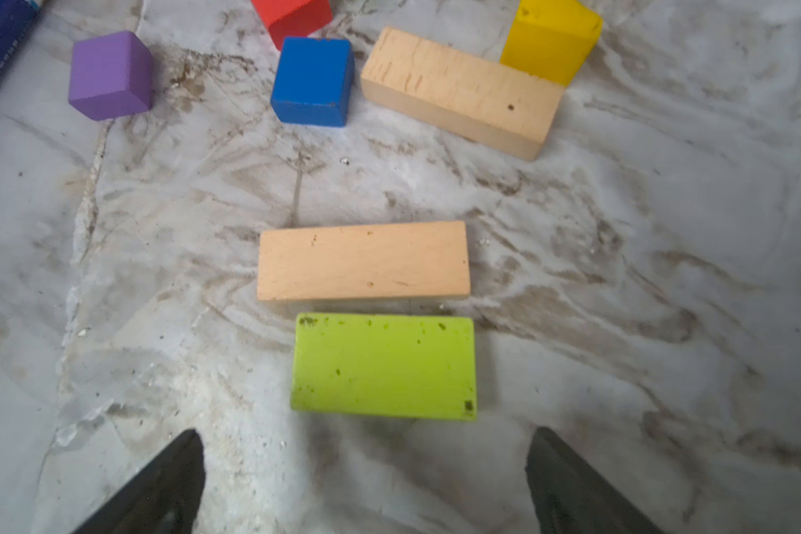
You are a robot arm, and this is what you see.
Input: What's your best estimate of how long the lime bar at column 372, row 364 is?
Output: About 59 millimetres.
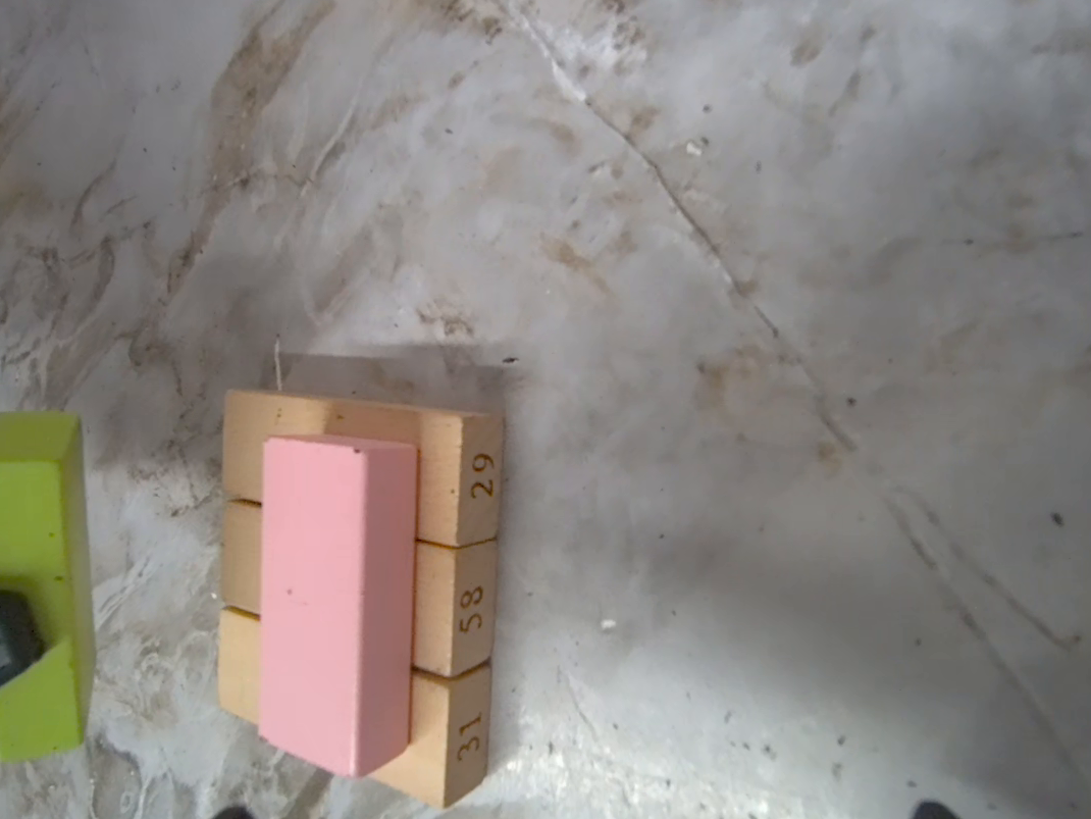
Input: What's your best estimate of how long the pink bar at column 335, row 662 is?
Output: About 61 millimetres.
